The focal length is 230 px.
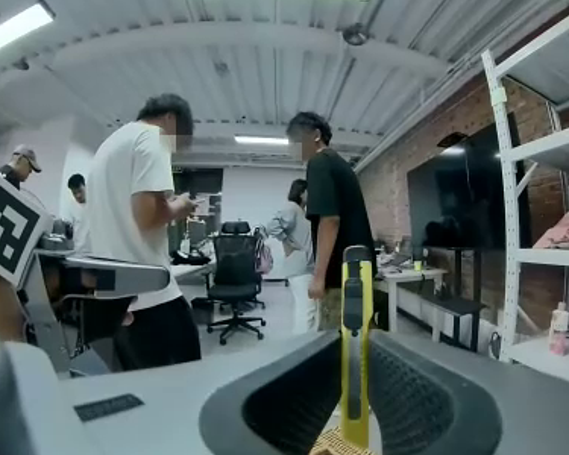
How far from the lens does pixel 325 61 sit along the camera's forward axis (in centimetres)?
213.8

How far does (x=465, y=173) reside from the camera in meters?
1.083

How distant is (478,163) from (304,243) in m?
1.442

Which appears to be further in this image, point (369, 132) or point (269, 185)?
point (269, 185)

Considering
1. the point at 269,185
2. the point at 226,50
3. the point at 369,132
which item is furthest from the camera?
the point at 269,185

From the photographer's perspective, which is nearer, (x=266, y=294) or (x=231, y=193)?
(x=266, y=294)

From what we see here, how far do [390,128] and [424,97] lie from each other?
1.393 metres

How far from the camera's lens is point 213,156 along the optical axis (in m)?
5.217

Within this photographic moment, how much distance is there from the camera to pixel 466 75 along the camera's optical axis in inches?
53.24

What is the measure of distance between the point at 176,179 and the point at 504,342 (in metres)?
6.349

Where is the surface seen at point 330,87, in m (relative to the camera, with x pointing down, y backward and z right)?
(-1.750, -2.567, 0.476)

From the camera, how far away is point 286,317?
304.5cm

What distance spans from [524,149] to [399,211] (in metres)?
2.468

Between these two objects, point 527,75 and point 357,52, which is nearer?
point 527,75

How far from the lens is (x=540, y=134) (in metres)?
0.787

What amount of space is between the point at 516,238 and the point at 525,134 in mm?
1012

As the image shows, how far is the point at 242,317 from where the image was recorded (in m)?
2.678

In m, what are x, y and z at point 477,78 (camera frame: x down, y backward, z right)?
(-1.361, -1.309, 1.569)

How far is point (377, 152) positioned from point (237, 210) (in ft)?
11.049

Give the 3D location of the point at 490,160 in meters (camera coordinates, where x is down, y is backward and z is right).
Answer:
(-0.378, -0.861, 1.062)

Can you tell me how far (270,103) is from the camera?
3.156 metres

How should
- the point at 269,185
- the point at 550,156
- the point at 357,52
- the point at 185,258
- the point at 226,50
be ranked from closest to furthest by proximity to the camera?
1. the point at 550,156
2. the point at 357,52
3. the point at 226,50
4. the point at 185,258
5. the point at 269,185

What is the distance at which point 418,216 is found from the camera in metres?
1.725
